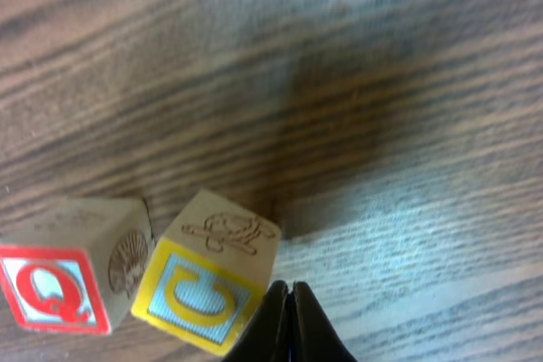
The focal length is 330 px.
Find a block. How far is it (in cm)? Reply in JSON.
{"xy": [68, 262], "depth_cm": 8.6}
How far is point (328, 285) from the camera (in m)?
0.12
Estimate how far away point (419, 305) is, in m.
0.12
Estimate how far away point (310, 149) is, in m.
0.10
